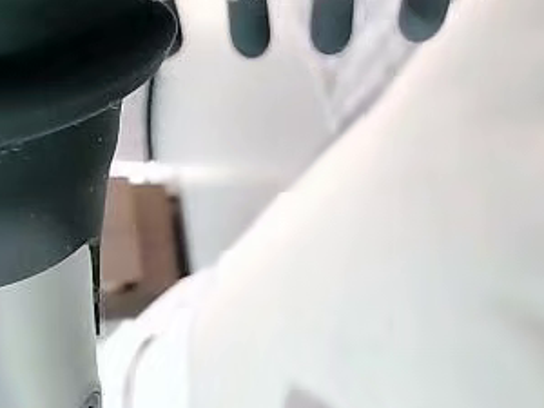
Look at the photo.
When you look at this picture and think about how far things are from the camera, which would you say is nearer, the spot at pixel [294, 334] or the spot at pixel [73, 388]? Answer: The spot at pixel [73, 388], it seems.
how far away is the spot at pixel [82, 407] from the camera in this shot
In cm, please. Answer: 7.9 centimeters.
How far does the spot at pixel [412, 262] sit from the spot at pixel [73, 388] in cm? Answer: Estimated: 33.8 centimeters.
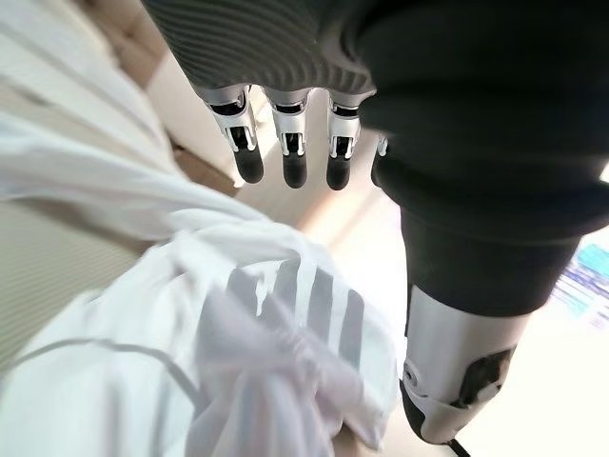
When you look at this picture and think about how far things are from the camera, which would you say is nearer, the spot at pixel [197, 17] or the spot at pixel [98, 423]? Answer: The spot at pixel [197, 17], it seems.
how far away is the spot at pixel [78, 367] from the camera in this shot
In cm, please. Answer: 11.1 centimeters.
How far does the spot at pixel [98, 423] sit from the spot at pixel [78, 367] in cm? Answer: Estimated: 2.3 centimeters.
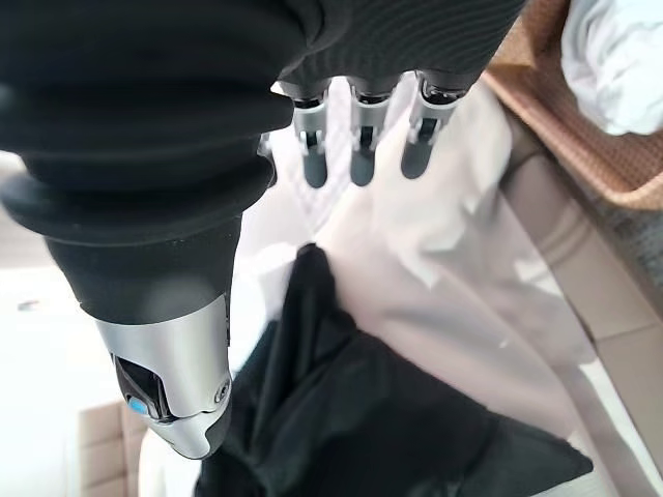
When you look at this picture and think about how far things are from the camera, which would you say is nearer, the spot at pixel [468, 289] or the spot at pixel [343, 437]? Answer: The spot at pixel [343, 437], it seems.
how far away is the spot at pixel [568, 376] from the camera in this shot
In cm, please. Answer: 34.8 centimeters.
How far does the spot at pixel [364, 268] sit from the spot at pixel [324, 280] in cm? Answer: Estimated: 8.5 centimeters.
